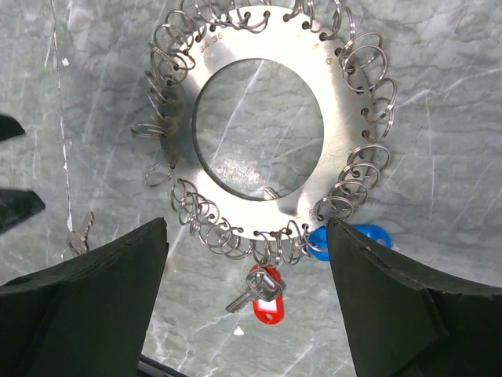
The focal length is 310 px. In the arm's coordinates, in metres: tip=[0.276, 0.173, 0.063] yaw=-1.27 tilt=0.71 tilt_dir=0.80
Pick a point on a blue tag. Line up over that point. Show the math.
Blue tag: pixel (318, 239)
Where the gripper would land: (280, 195)
Error right in the picture ≈ 0.026 m
Error up in the picture ≈ -0.024 m
Picture right, in the arm's axes = (cos(yaw), sin(yaw)) = (cos(-1.27), sin(-1.27)) = (0.296, -0.955)
Picture up, in the arm's axes = (-sin(yaw), cos(yaw)) = (0.955, 0.296)
Move = error right × picture right + error up × picture up = 0.026 × (0.296, -0.955) + (-0.024) × (0.955, 0.296) = (-0.015, -0.032) m
Target = tip + move = (0.276, 0.173) + (-0.015, -0.032) = (0.261, 0.141) m
Distance to move = √((-0.015)² + (-0.032)²) = 0.035 m
Lined up before moving (within 0.02 m)? 0.035 ≥ 0.02, so no
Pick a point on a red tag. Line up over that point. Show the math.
Red tag: pixel (269, 313)
Where the gripper would land: (280, 195)
Error right in the picture ≈ -0.006 m
Error up in the picture ≈ -0.090 m
Picture right, in the arm's axes = (cos(yaw), sin(yaw)) = (cos(-1.27), sin(-1.27)) = (0.296, -0.955)
Picture up, in the arm's axes = (-sin(yaw), cos(yaw)) = (0.955, 0.296)
Move = error right × picture right + error up × picture up = -0.006 × (0.296, -0.955) + (-0.090) × (0.955, 0.296) = (-0.088, -0.021) m
Target = tip + move = (0.276, 0.173) + (-0.088, -0.021) = (0.188, 0.152) m
Distance to move = √((-0.088)² + (-0.021)²) = 0.090 m
Lined up before moving (within 0.02 m)? 0.090 ≥ 0.02, so no
